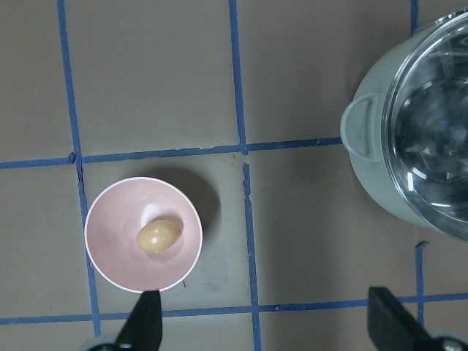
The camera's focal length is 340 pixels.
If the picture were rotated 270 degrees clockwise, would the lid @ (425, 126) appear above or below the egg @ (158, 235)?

Above.

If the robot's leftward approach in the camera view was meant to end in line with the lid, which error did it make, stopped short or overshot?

Overshot.

